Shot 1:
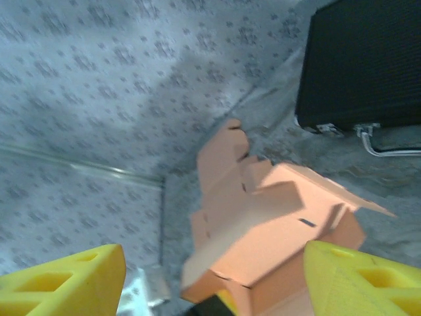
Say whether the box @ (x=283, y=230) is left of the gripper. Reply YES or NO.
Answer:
NO
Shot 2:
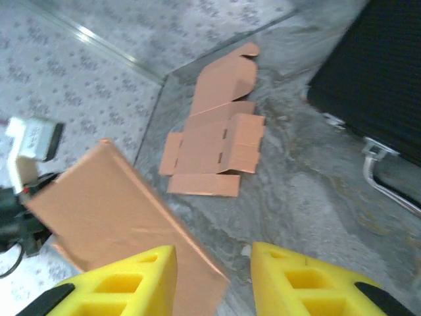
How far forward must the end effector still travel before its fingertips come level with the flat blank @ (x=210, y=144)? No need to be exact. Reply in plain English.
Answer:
The forward offset of the flat blank @ (x=210, y=144) from the gripper's fingertips along the approach axis is 0.38 m.
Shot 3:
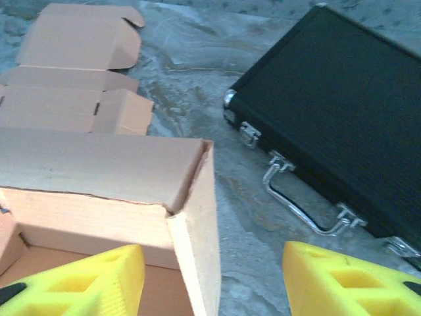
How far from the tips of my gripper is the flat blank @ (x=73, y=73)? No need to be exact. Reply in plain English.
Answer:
Distance from the fingertips to the flat blank @ (x=73, y=73): 0.39 m.
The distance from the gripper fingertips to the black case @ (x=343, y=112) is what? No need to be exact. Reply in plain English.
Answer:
Distance from the fingertips to the black case @ (x=343, y=112): 0.25 m.
